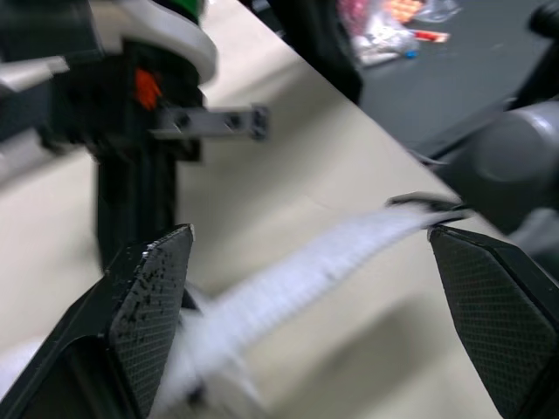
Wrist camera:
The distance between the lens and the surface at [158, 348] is seven centimetres.
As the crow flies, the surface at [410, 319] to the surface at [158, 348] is ten centimetres.
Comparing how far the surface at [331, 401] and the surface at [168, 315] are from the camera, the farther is the surface at [331, 401].
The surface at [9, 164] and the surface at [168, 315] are twenty-five centimetres apart.
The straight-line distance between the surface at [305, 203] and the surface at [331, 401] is nine centimetres.
